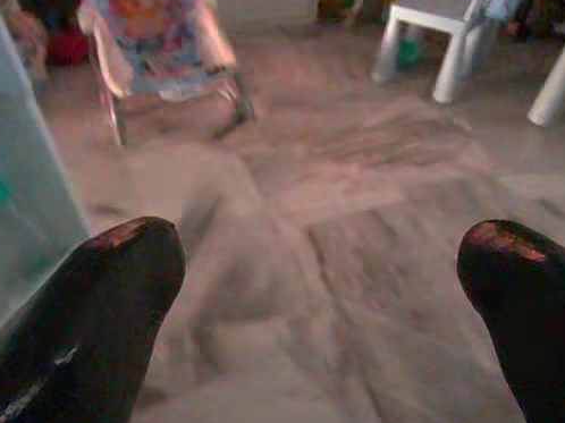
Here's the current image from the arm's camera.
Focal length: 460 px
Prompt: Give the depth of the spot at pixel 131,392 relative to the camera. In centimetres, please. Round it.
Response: around 8 cm

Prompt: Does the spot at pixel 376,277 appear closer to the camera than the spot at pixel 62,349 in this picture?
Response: nope

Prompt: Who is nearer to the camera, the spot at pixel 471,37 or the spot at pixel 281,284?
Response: the spot at pixel 281,284

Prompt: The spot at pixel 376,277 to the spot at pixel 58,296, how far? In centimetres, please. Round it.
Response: around 103 cm

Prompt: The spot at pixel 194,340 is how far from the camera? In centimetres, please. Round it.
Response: around 93 cm

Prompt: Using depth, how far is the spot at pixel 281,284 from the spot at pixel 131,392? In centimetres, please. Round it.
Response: around 97 cm

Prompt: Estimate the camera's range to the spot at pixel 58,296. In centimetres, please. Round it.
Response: around 7 cm

